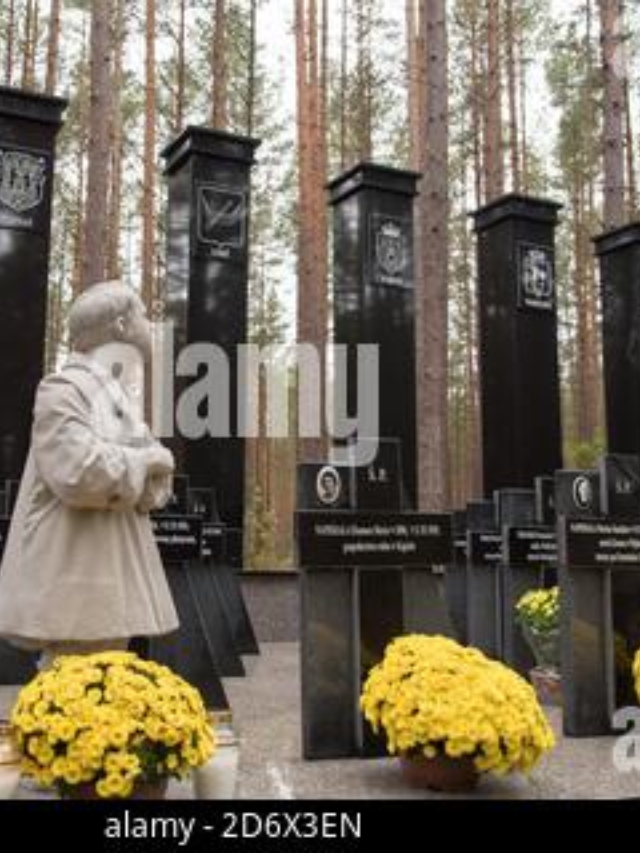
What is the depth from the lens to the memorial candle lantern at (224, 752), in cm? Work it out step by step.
Edge pixels: (222, 710), (212, 799)
Physical size across the line of sight ≈ 33.6 cm
Apparent size = √((222 − 212)² + (799 − 710)²) = 90 px
Focal length ≈ 930 px
Depth = focal length × physical size / apparent size = 930 × 33.6 / 90 = 347.2 cm
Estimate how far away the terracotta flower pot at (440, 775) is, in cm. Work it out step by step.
Edge pixels: (402, 771), (480, 777)
Physical size across the line of sight ≈ 33.7 cm
Apparent size = √((480 − 402)² + (777 − 771)²) = 78 px
Depth = focal length × physical size / apparent size = 930 × 33.7 / 78 = 401.8 cm
